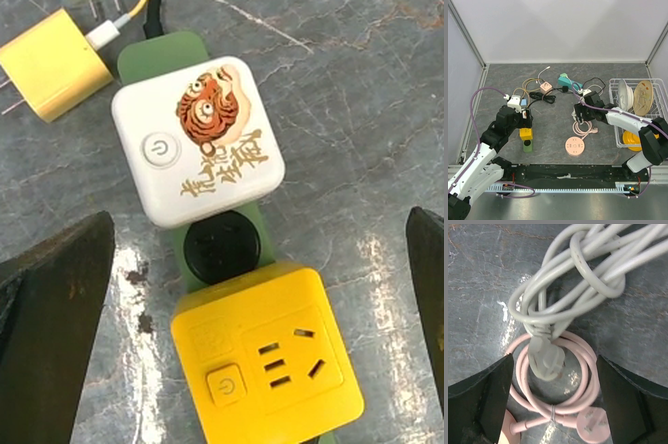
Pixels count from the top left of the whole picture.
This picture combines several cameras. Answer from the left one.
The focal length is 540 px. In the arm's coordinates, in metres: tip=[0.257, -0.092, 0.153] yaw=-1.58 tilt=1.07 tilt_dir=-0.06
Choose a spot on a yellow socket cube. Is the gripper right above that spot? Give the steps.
Yellow socket cube: at (265, 382)
Where the gripper would land: (241, 241)
Offset right in the picture ≈ 0.006 m
Offset up in the picture ≈ -0.053 m
Picture right, in the arm's axes = (cos(yaw), sin(yaw)) = (cos(-1.58), sin(-1.58)) = (-0.009, -1.000)
Picture up, in the arm's axes = (-sin(yaw), cos(yaw)) = (1.000, -0.009)
Move = offset right × picture right + offset up × picture up = 0.006 × (-0.009, -1.000) + (-0.053) × (1.000, -0.009) = (-0.053, -0.006) m
Target = tip + move = (0.257, -0.092) + (-0.053, -0.006) = (0.204, -0.098) m
Distance to move = √((-0.053)² + (-0.006)²) = 0.053 m
Lined up (within 0.02 m)? 0.053 ≥ 0.02, so no
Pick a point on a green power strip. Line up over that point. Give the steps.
Green power strip: at (231, 245)
Where the gripper would land: (241, 241)
Offset right in the picture ≈ -0.005 m
Offset up in the picture ≈ -0.001 m
Picture right, in the arm's axes = (cos(yaw), sin(yaw)) = (cos(-1.58), sin(-1.58)) = (-0.009, -1.000)
Picture up, in the arm's axes = (-sin(yaw), cos(yaw)) = (1.000, -0.009)
Move = offset right × picture right + offset up × picture up = -0.005 × (-0.009, -1.000) + (-0.001) × (1.000, -0.009) = (-0.001, 0.005) m
Target = tip + move = (0.257, -0.092) + (-0.001, 0.005) = (0.256, -0.087) m
Distance to move = √((-0.001)² + 0.005²) = 0.005 m
Lined up before moving (within 0.02 m)? 0.005 < 0.02, so yes
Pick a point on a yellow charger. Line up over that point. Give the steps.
Yellow charger: at (50, 74)
Where the gripper would land: (241, 241)
Offset right in the picture ≈ -0.096 m
Offset up in the picture ≈ 0.082 m
Picture right, in the arm's axes = (cos(yaw), sin(yaw)) = (cos(-1.58), sin(-1.58)) = (-0.009, -1.000)
Picture up, in the arm's axes = (-sin(yaw), cos(yaw)) = (1.000, -0.009)
Move = offset right × picture right + offset up × picture up = -0.096 × (-0.009, -1.000) + 0.082 × (1.000, -0.009) = (0.083, 0.095) m
Target = tip + move = (0.257, -0.092) + (0.083, 0.095) = (0.340, 0.003) m
Distance to move = √(0.083² + 0.095²) = 0.126 m
Lined up before moving (within 0.02 m)? 0.126 ≥ 0.02, so no
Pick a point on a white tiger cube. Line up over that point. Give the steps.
White tiger cube: at (197, 158)
Where the gripper would land: (241, 241)
Offset right in the picture ≈ -0.020 m
Offset up in the picture ≈ 0.029 m
Picture right, in the arm's axes = (cos(yaw), sin(yaw)) = (cos(-1.58), sin(-1.58)) = (-0.009, -1.000)
Picture up, in the arm's axes = (-sin(yaw), cos(yaw)) = (1.000, -0.009)
Move = offset right × picture right + offset up × picture up = -0.020 × (-0.009, -1.000) + 0.029 × (1.000, -0.009) = (0.029, 0.020) m
Target = tip + move = (0.257, -0.092) + (0.029, 0.020) = (0.286, -0.072) m
Distance to move = √(0.029² + 0.020²) = 0.035 m
Lined up before moving (within 0.02 m)? 0.035 ≥ 0.02, so no
